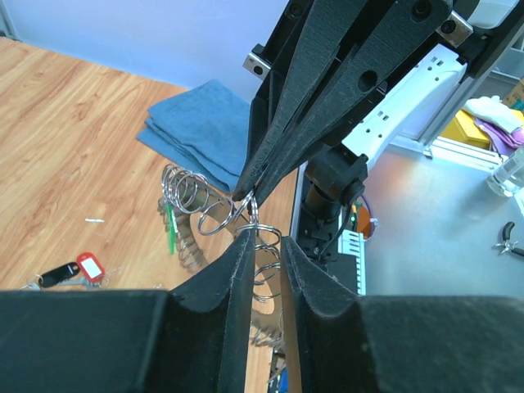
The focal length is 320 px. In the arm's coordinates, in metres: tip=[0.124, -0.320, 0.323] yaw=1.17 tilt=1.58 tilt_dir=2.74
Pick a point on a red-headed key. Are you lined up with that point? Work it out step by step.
Red-headed key: pixel (88, 262)
Going straight down, the gripper lands at: (219, 377)
Error right in the picture: about -0.195 m
Error up in the picture: about 0.125 m
Picture right, in the arm's axes = (cos(yaw), sin(yaw)) = (cos(1.17), sin(1.17)) = (0.390, 0.921)
Picture up, in the arm's axes = (-sin(yaw), cos(yaw)) = (-0.921, 0.390)
Move = error right * picture right + error up * picture up = -0.195 * (0.390, 0.921) + 0.125 * (-0.921, 0.390) = (-0.191, -0.131) m
Target = tip + move = (0.124, -0.320) + (-0.191, -0.131) = (-0.067, -0.451) m
Length of the move = sqrt((-0.191)^2 + (-0.131)^2) = 0.232 m
Lined up (within 0.02 m)? 0.232 >= 0.02, so no
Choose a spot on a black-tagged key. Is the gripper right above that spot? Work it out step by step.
Black-tagged key: pixel (66, 272)
Going straight down, the gripper lands at: (219, 377)
Error right in the picture: about -0.215 m
Error up in the picture: about 0.108 m
Picture right, in the arm's axes = (cos(yaw), sin(yaw)) = (cos(1.17), sin(1.17)) = (0.390, 0.921)
Picture up, in the arm's axes = (-sin(yaw), cos(yaw)) = (-0.921, 0.390)
Move = error right * picture right + error up * picture up = -0.215 * (0.390, 0.921) + 0.108 * (-0.921, 0.390) = (-0.183, -0.156) m
Target = tip + move = (0.124, -0.320) + (-0.183, -0.156) = (-0.059, -0.476) m
Length of the move = sqrt((-0.183)^2 + (-0.156)^2) = 0.240 m
Lined up (within 0.02 m)? 0.240 >= 0.02, so no
